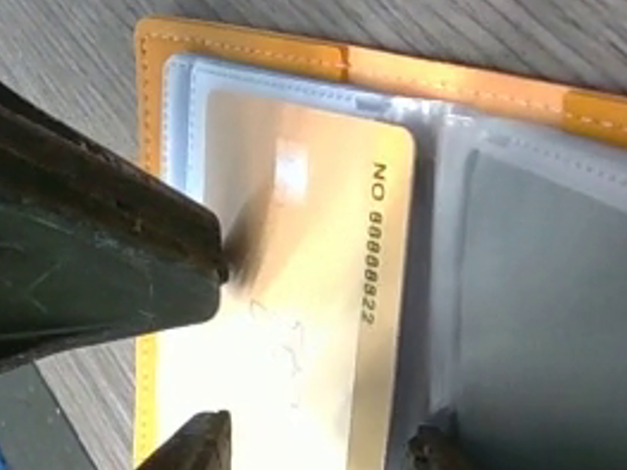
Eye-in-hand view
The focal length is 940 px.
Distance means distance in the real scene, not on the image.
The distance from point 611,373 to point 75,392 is 183 mm.
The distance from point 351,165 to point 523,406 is 44 mm.
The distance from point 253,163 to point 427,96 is 37 mm.
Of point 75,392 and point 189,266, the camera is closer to point 189,266.
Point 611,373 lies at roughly 110 mm from the camera.
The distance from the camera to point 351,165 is 142 mm.
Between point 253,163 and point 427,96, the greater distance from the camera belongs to point 253,163.
